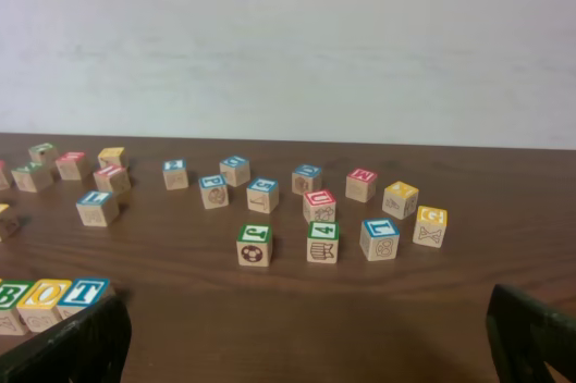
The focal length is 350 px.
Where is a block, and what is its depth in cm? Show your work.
Pixel: (380, 235)
Endpoints: (380, 219), (380, 259)
Size in the image = 259 - 219 = 40 px
Actual size ≈ 4.1 cm
Distance from the camera = focal length × actual size / size in the image = 350 × 4.1 / 40 = 35.9 cm
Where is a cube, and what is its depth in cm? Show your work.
Pixel: (254, 244)
Endpoints: (254, 224), (254, 266)
Size in the image = 266 - 224 = 42 px
Actual size ≈ 4.1 cm
Distance from the camera = focal length × actual size / size in the image = 350 × 4.1 / 42 = 34.2 cm
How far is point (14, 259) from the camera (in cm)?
36.0
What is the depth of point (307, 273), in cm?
34.6
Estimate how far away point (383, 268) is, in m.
0.35
